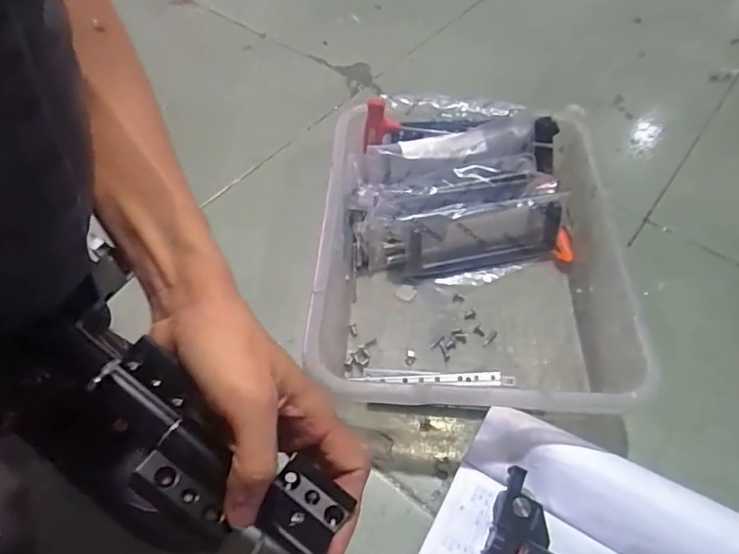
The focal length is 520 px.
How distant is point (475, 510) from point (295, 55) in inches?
25.65

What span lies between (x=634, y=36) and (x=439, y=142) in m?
0.403

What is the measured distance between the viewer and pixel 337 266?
474 millimetres

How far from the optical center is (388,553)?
0.383m

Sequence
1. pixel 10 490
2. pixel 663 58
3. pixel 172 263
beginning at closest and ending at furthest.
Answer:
pixel 172 263
pixel 10 490
pixel 663 58

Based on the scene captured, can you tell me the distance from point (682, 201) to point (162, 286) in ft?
1.773

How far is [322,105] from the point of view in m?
0.684

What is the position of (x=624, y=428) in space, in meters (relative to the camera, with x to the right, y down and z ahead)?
(0.213, 0.127, 0.432)

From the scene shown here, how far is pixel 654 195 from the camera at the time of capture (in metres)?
0.564

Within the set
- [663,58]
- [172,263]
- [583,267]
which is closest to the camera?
[172,263]

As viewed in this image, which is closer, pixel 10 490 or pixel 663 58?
pixel 10 490

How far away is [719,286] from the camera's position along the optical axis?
1.640ft

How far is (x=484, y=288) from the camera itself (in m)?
0.512

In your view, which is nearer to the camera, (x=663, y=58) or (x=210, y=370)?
(x=210, y=370)

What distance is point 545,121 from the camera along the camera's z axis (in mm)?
547

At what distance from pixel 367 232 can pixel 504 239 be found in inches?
5.47

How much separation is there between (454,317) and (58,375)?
32.8cm

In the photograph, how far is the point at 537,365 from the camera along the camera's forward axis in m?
0.464

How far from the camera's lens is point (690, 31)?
2.311 feet

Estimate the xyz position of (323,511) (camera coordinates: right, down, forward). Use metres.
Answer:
(-0.023, 0.115, 0.255)

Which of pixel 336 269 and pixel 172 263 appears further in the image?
pixel 336 269

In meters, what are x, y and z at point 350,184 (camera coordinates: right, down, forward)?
(-0.020, -0.097, 0.545)

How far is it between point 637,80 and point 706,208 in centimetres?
21.9
